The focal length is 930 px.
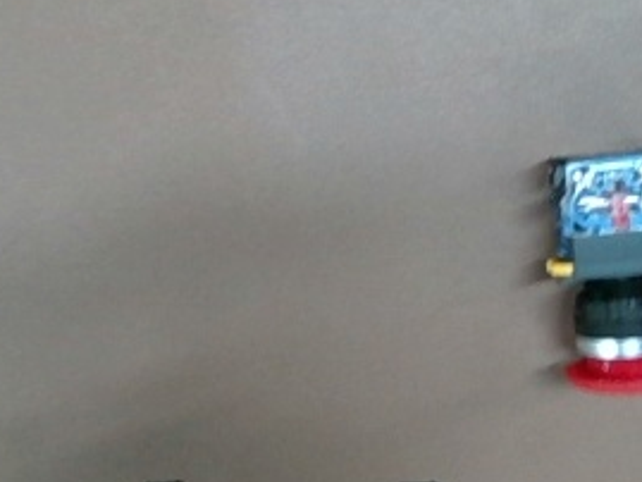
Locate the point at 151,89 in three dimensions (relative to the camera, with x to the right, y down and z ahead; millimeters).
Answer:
(-58, -52, 315)

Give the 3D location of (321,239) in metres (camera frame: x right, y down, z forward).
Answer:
(0.000, -0.001, 0.319)

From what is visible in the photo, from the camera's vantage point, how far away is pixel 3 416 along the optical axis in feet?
1.107

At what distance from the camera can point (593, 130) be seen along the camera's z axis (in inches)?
12.05

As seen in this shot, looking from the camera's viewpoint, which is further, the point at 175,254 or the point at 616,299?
the point at 175,254

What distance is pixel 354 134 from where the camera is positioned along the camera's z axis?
0.312 meters

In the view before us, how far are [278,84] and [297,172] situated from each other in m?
0.031

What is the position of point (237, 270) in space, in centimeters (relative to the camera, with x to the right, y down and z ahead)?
(-2.9, 1.0, 32.3)

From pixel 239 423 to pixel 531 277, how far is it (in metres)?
0.114

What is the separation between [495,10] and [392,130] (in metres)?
0.052

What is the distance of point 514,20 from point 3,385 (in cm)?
21.9

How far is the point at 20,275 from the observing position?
0.329 metres

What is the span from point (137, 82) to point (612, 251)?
16.6cm

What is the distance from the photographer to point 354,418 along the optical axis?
1.077 ft

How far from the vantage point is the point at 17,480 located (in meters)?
0.341

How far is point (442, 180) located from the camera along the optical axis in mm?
313

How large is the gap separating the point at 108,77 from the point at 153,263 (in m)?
0.066

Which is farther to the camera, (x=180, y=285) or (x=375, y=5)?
(x=180, y=285)

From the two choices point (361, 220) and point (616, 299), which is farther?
point (361, 220)

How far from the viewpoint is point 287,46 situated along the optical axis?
309 mm

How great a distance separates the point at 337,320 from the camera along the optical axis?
0.323 metres
